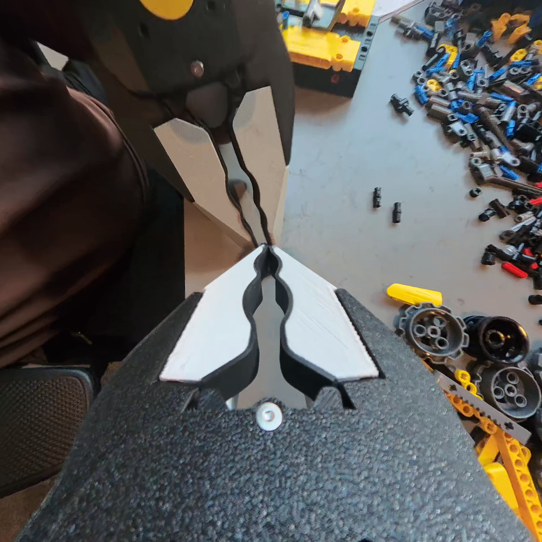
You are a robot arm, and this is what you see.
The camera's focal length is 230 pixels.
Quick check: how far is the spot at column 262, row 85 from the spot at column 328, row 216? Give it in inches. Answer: 3.9in
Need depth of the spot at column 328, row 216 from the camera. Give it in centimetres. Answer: 18.6cm
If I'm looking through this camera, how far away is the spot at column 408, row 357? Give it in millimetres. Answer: 70mm
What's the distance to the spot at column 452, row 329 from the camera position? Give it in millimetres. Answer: 153mm
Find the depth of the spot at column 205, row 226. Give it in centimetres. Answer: 18.8cm
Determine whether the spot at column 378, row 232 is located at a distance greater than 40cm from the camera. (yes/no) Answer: no
